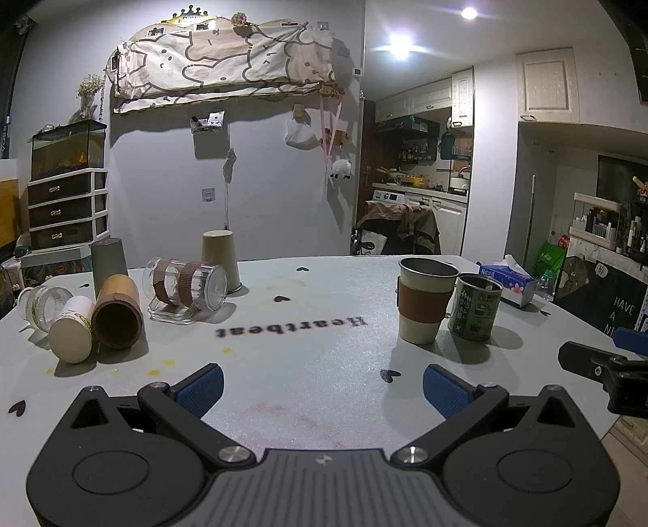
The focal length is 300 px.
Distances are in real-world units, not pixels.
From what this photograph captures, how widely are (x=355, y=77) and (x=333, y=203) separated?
625 millimetres

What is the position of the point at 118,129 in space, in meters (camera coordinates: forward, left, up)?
(0.903, 0.854, 0.696)

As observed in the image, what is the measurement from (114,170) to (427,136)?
2989 mm

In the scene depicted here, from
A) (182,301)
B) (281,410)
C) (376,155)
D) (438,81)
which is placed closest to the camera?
(281,410)

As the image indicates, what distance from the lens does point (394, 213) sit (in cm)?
137.7

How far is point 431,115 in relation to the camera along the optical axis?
2377 mm

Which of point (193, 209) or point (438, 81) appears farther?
point (438, 81)

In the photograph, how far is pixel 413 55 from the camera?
163.4 centimetres

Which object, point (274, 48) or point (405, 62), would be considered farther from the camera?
point (405, 62)

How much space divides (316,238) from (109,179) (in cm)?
98.2

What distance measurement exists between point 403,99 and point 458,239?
1.668 meters

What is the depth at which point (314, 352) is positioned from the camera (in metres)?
0.367

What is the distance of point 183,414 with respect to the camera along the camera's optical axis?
7.5 cm

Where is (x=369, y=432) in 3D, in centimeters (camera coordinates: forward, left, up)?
(24.8, -4.1, -12.1)

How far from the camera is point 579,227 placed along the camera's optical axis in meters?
1.187

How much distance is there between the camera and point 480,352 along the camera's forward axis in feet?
1.220

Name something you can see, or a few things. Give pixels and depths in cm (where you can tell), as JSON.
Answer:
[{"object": "clear jar", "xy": [43, 300]}, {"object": "grey cup", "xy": [108, 259], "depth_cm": 40.7}, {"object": "white cup", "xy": [71, 334], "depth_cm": 26.8}, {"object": "white table", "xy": [324, 292], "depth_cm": 55.1}, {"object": "tan paper cup", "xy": [221, 259]}, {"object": "brown tube cup", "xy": [118, 314], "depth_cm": 34.4}]

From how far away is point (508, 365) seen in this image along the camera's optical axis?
0.344 meters
